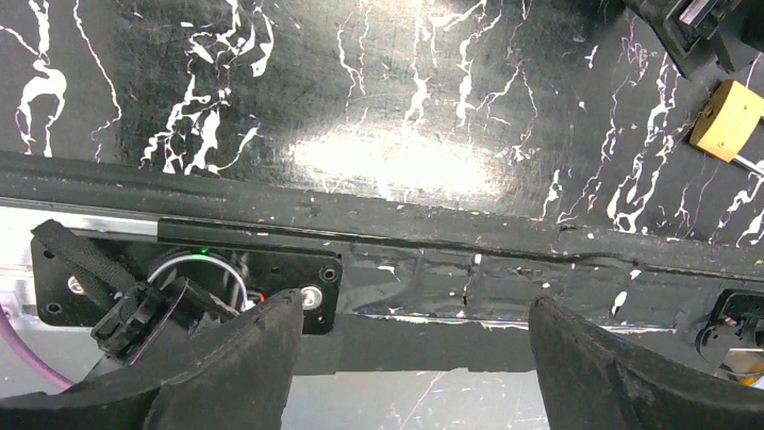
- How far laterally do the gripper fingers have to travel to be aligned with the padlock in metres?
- Right: 0.262 m
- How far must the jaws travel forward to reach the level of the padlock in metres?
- 0.246 m
